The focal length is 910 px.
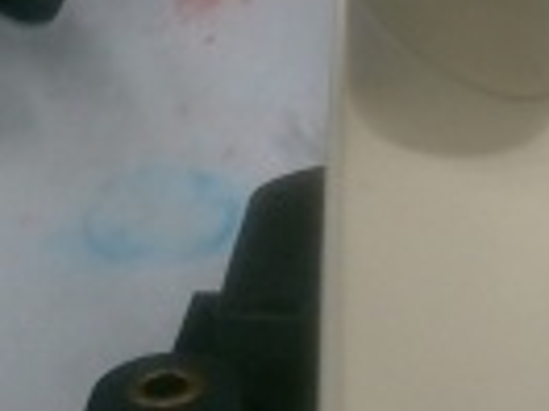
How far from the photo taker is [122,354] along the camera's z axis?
25.8cm

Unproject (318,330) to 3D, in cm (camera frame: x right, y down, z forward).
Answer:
(0.4, 1.1, 8.1)

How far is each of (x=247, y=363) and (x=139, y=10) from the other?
32.0 cm

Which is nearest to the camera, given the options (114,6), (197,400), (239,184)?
(197,400)

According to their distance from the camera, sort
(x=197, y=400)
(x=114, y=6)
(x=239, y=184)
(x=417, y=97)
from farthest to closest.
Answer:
(x=114, y=6) > (x=239, y=184) > (x=417, y=97) > (x=197, y=400)

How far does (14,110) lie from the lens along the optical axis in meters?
0.337

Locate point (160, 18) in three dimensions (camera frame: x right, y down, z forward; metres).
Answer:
(-0.046, -0.076, 0.378)

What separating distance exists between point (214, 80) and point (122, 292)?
0.106 meters

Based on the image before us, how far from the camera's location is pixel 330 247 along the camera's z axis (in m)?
0.086

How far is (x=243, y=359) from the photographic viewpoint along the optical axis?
8.1 centimetres

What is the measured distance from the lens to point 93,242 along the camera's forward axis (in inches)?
11.37

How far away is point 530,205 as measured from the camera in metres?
0.088

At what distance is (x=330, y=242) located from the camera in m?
0.086

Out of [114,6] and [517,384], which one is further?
[114,6]

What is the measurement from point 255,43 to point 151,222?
0.103 metres

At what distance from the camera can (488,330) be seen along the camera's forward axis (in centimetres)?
7.9

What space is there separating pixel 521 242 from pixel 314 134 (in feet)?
0.789

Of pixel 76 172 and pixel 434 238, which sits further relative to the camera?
pixel 76 172

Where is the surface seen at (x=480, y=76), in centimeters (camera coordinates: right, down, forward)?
(2.1, -1.3, 9.1)

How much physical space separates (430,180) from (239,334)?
2.5 centimetres

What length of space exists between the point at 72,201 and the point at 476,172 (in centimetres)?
22.8

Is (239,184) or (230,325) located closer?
(230,325)

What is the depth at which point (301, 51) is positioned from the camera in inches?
14.13
